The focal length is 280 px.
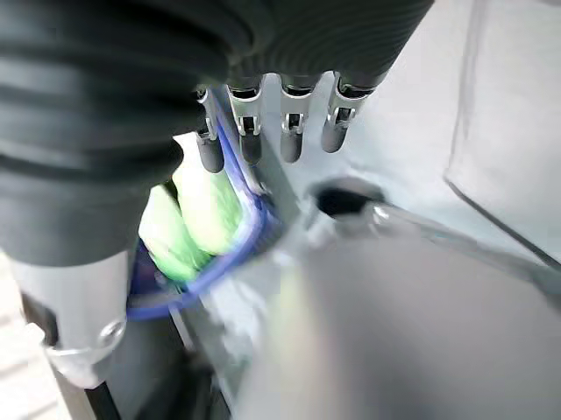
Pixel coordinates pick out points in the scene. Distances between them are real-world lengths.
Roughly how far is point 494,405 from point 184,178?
16.06 inches

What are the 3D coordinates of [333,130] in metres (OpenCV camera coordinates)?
(0.038, -0.053, 0.161)

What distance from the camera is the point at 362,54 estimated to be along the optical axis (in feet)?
0.261

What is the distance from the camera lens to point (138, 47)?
4.0 cm

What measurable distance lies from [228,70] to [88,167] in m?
0.037

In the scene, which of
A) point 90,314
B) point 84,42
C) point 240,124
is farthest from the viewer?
point 240,124

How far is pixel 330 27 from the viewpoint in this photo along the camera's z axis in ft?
0.215

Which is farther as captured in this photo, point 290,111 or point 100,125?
point 290,111

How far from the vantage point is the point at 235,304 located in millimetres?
779

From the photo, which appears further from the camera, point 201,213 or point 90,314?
point 201,213

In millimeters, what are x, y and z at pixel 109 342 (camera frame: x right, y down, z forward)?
(-37, 28, 67)

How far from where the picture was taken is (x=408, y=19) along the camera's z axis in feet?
0.213

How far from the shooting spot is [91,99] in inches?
1.56

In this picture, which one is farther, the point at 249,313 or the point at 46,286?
the point at 249,313

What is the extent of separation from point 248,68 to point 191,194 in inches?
14.37

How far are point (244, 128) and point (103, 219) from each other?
117mm

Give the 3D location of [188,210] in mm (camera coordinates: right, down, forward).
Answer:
(-121, -21, 437)

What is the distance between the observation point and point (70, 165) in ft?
0.138

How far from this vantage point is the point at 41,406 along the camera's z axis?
419 millimetres

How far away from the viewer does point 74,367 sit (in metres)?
0.064

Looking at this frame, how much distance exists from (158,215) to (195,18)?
1.403ft

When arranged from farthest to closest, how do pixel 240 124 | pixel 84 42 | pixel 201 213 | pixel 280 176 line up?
pixel 280 176 > pixel 201 213 > pixel 240 124 > pixel 84 42
